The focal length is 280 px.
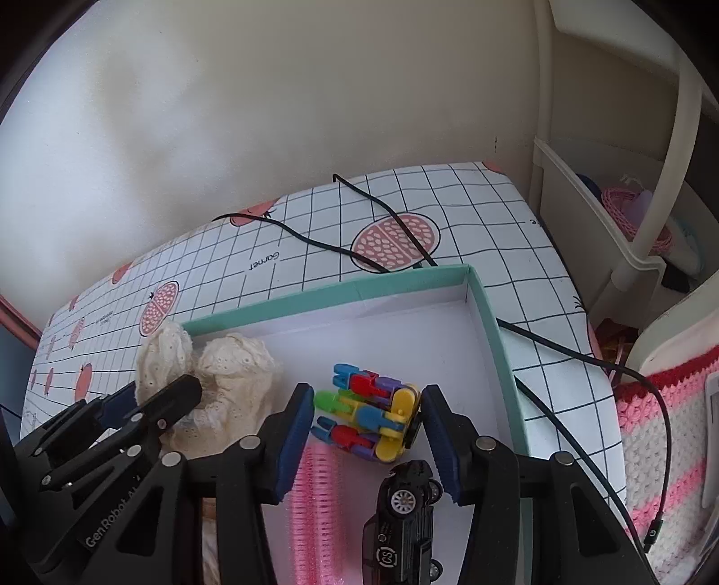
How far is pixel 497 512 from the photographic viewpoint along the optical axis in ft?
0.154

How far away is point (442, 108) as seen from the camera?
24.7 centimetres

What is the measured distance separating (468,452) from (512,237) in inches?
6.76

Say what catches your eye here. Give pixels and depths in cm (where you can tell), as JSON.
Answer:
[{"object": "black cable", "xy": [562, 351]}, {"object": "black toy car", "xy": [405, 518], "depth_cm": 8.3}, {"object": "colourful plastic block toy", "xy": [369, 412], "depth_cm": 10.2}, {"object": "pink comb-like strip", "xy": [315, 495], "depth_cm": 10.2}, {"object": "teal box", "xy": [491, 326], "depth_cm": 12.1}, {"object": "pink knitted cloth", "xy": [656, 432]}]

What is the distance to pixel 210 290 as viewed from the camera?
9.12 inches

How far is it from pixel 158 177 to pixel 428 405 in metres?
0.458

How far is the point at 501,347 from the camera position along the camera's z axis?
11.1 centimetres

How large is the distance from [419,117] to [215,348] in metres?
0.318

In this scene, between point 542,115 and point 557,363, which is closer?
point 557,363

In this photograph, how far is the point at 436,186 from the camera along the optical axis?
23.1cm

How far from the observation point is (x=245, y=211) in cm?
28.5

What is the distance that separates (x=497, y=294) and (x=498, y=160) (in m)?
0.252

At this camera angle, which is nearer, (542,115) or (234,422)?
(234,422)

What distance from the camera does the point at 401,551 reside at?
2.97 inches

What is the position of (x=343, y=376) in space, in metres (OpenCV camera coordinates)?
(-0.009, 0.026, 0.119)

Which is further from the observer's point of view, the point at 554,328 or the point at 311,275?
the point at 311,275

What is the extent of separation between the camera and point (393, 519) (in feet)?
0.276

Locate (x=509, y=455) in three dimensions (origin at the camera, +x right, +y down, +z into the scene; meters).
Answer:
(0.043, 0.041, 0.066)
